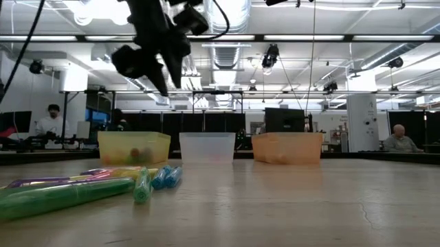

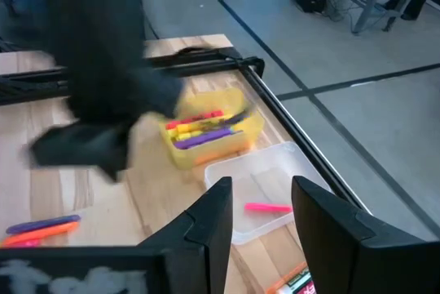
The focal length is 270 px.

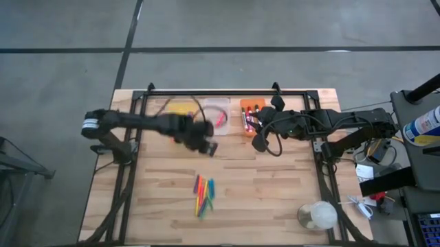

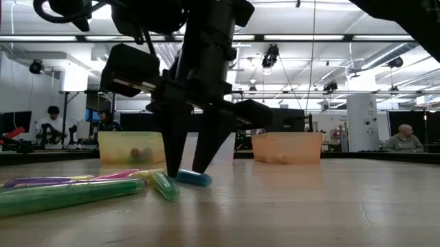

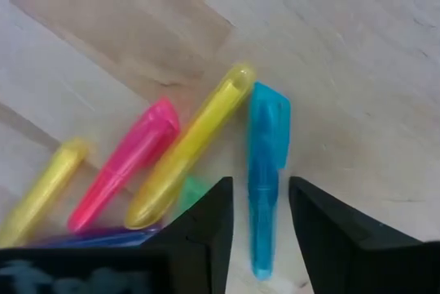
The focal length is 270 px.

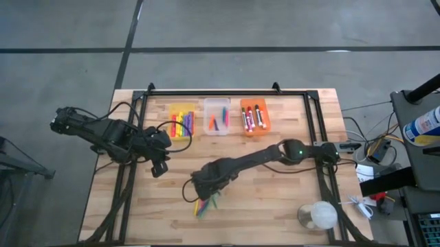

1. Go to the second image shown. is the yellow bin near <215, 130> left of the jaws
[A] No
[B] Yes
B
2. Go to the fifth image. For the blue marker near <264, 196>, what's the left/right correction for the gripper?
left by 0.2 centimetres
